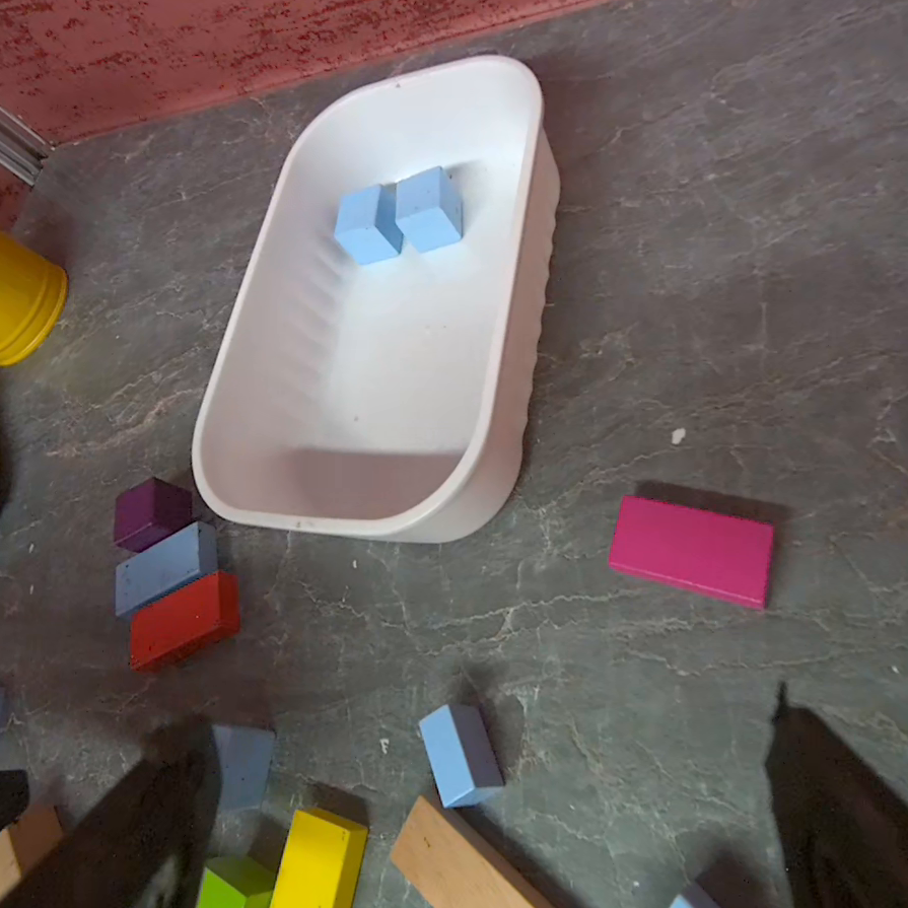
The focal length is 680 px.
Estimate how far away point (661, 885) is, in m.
0.240
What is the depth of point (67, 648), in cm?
40.7
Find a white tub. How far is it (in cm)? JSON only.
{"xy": [358, 435], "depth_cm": 37.8}
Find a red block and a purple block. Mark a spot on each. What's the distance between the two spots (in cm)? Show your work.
Red block: at (196, 617), depth: about 35.7 cm
Purple block: at (155, 506), depth: about 38.5 cm
Difference in the image plane: about 6.0 cm
Depth difference = 38.5 - 35.7 = 2.8 cm
Total distance = sqrt(difference in the image plane^2 + depth difference^2) = sqrt(6.0^2 + 2.8^2) = 6.6 cm
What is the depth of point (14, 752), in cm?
39.1
